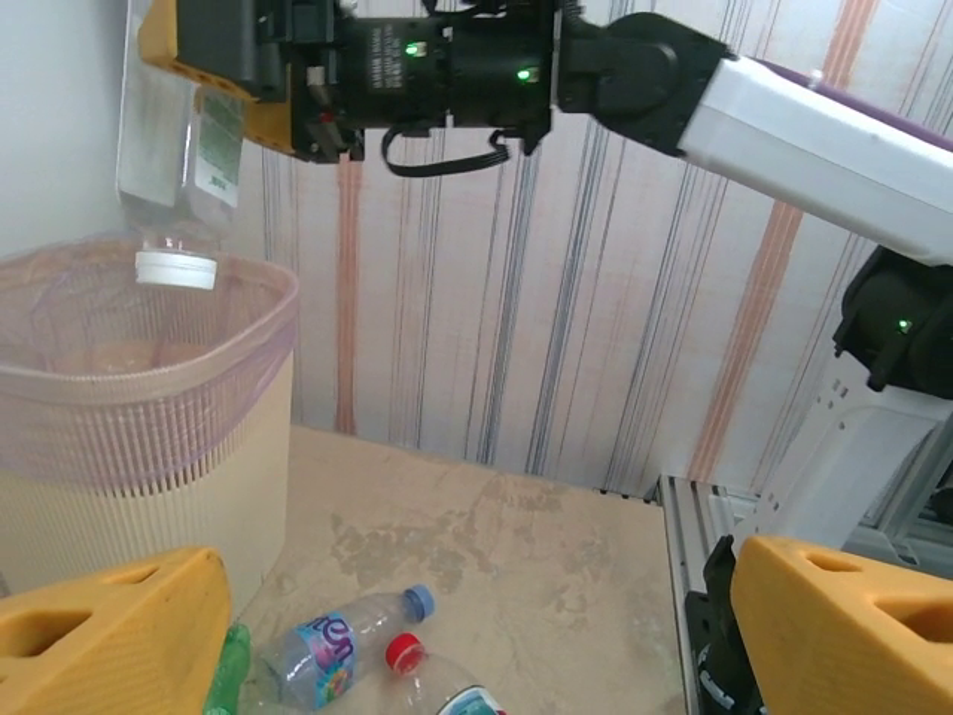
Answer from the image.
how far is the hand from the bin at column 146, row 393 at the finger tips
0.332m
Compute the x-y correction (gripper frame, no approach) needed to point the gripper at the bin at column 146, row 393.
0.204m left, 0.108m down
